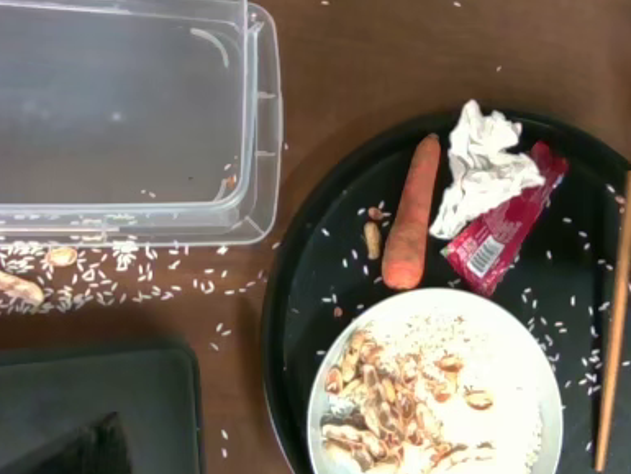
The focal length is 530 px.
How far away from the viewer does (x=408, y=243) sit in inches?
14.88

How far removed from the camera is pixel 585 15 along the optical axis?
0.47 metres

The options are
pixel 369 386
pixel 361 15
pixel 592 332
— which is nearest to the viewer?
pixel 369 386

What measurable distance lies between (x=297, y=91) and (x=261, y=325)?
0.607ft

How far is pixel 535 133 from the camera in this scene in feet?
1.38

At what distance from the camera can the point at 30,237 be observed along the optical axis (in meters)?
0.39

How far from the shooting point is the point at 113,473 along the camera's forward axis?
3.76 inches

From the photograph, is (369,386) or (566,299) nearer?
(369,386)

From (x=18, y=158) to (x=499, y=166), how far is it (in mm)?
344

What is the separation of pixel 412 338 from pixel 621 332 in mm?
174

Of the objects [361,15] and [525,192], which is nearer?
[525,192]

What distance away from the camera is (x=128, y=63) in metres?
0.42

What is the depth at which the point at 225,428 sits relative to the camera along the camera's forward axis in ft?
1.23

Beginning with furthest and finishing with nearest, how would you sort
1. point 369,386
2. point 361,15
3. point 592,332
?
point 361,15 > point 592,332 > point 369,386

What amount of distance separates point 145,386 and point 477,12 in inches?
15.82

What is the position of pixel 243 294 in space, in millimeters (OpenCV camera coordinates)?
(-50, 41, 394)

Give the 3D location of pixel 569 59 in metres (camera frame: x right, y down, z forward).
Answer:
(0.229, -0.160, 0.455)

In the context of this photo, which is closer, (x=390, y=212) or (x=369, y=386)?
(x=369, y=386)

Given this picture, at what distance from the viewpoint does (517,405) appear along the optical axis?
1.243ft

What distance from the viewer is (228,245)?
39.9 centimetres

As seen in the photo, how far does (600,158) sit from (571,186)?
0.03 m

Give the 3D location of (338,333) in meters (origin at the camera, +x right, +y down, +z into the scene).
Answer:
(0.018, 0.071, 0.389)

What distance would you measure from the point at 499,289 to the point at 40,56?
1.246 feet
